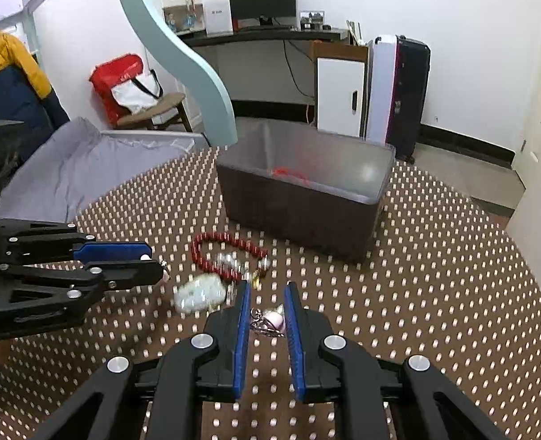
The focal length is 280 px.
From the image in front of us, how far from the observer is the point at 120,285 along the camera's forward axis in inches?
5.73

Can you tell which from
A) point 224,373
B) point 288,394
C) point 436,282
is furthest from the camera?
point 436,282

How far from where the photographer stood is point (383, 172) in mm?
251

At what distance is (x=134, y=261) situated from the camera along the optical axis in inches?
6.25

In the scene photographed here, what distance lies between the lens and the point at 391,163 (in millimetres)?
214

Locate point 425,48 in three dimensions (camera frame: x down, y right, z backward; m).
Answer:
(-0.904, 0.821, -1.080)

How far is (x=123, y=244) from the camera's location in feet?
0.584

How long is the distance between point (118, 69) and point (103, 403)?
1.895 metres

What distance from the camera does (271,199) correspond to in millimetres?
224

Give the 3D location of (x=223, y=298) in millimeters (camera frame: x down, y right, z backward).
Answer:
(59, -36, -202)

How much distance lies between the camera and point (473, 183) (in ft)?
4.733

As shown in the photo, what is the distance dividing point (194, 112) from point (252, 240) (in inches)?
82.16

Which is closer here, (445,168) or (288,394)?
(288,394)

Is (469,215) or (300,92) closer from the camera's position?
(469,215)

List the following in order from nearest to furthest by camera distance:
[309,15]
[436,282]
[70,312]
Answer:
[70,312] → [436,282] → [309,15]

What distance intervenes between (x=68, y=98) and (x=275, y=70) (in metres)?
1.544

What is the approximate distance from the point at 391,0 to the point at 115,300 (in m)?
2.153

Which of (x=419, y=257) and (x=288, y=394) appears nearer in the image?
(x=288, y=394)

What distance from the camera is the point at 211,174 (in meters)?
0.338

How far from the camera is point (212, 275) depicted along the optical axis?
216 mm

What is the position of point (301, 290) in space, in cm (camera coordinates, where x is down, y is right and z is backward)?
(5.4, 2.4, -20.8)

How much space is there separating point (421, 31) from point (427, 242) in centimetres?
197.6

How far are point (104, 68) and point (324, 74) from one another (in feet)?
4.318
